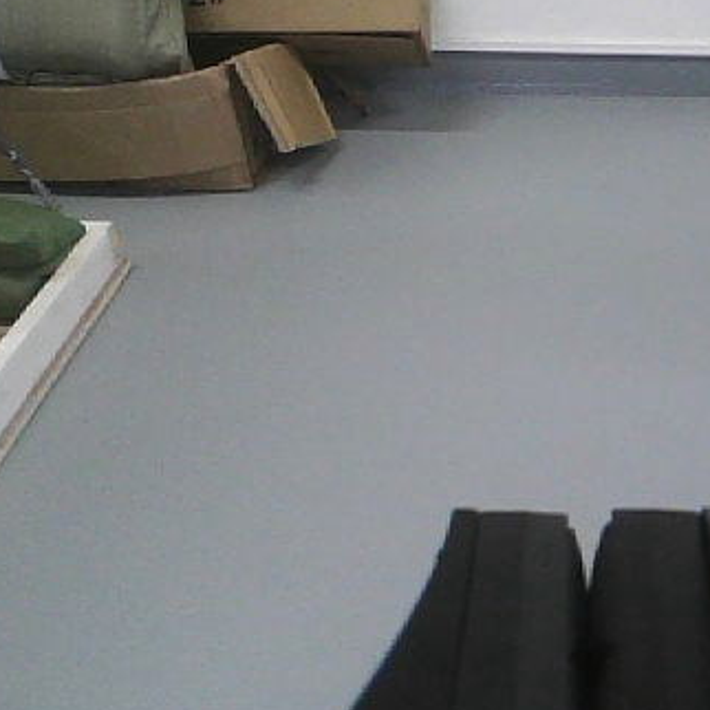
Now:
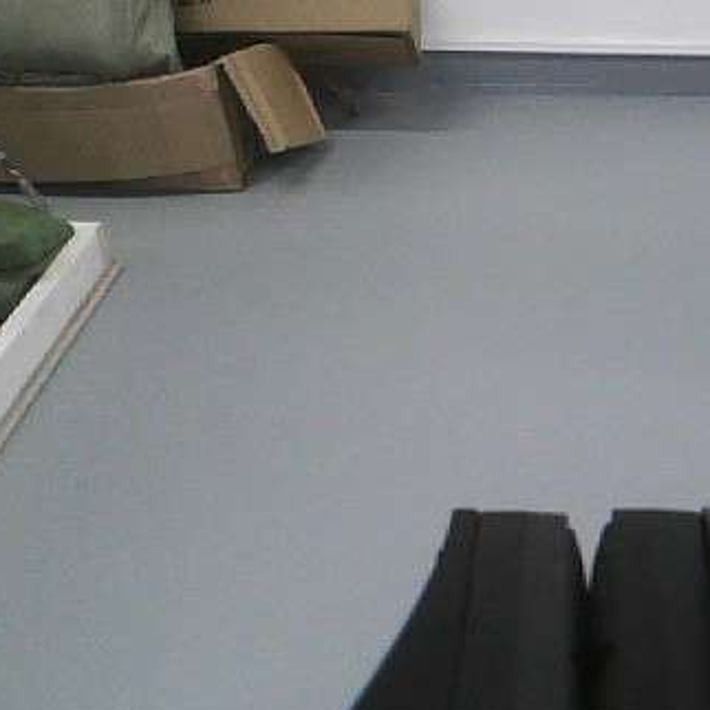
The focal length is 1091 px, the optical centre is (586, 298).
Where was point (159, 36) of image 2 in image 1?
[171, 36]
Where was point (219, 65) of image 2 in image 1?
[230, 65]
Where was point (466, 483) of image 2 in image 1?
[472, 482]
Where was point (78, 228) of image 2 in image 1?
[89, 227]
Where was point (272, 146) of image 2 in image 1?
[282, 146]
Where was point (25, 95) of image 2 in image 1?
[37, 95]
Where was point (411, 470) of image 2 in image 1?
[419, 469]
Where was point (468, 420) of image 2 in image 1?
[476, 419]
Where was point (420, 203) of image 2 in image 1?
[429, 203]
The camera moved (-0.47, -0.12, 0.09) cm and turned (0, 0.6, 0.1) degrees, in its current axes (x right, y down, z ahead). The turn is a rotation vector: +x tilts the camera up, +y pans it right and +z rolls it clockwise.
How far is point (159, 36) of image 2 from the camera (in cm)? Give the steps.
In image 1: (171, 36)
Lens distortion: small
Without the rotation = (171, 36) rotated by (0, -0.6, -0.1) degrees = (157, 36)
Shift in x = 157 - 159 = -2 px, too small to triangulate
Depth ≈ 208.7 cm
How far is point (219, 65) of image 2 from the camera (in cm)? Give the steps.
In image 1: (230, 65)
Lens distortion: small
Without the rotation = (230, 65) rotated by (0, -0.6, -0.1) degrees = (217, 65)
Shift in x = 217 - 219 = -2 px, too small to triangulate
Depth ≈ 214.1 cm
